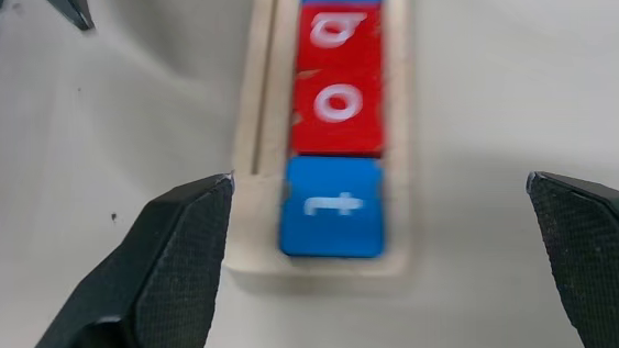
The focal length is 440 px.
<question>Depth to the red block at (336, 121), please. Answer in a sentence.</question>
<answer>The estimated depth of the red block at (336, 121) from the camera is 16.7 cm.</answer>
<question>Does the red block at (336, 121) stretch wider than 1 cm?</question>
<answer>Yes.</answer>
